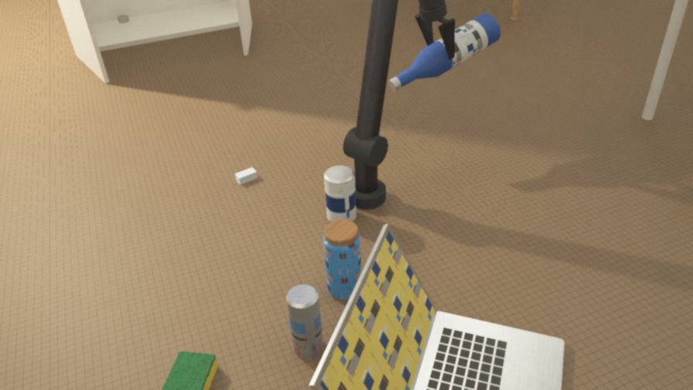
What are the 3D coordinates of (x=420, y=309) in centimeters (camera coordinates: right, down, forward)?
(12.9, 20.0, 101.5)

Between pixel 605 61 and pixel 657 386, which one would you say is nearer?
pixel 657 386

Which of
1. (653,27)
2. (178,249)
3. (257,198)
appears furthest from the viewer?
(653,27)

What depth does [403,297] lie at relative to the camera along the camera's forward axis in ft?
3.200

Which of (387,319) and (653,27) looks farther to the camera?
(653,27)

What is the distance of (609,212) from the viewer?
1.297m

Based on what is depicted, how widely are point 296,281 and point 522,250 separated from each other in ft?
1.545

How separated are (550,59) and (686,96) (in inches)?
17.17

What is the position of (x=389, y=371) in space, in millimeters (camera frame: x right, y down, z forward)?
(65, 270, 888)

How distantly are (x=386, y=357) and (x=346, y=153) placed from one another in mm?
530

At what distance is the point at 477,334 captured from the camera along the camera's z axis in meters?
1.021

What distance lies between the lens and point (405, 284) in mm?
992

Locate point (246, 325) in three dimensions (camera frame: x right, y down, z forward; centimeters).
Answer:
(-18.5, 24.1, 107.7)

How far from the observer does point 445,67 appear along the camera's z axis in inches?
54.78

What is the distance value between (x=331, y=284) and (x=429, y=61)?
60.0cm

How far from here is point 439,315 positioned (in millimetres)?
1061

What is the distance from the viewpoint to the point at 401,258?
39.36 inches

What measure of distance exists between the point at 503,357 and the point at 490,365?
0.029m

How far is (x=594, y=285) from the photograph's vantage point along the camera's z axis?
3.673 ft

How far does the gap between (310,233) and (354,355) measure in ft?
1.607

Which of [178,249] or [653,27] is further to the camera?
[653,27]

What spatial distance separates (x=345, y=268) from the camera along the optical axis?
1.062 m

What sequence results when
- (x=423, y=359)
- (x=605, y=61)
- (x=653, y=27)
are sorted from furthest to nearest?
1. (x=653, y=27)
2. (x=605, y=61)
3. (x=423, y=359)
